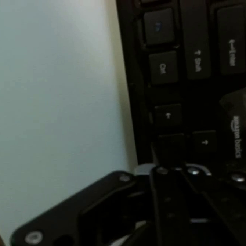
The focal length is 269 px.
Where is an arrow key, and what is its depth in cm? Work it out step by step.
Pixel: (205, 142)
Edges: (204, 130), (206, 153)
Apparent size = √((206 - 204)² + (153 - 130)²) = 23 px
Physical size ≈ 1.4 cm
Distance from the camera = focal length × physical size / apparent size = 269 × 1.4 / 23 = 16.4 cm
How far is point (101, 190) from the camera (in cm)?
11.1
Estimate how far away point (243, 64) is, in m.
0.153
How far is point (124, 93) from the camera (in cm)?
18.6
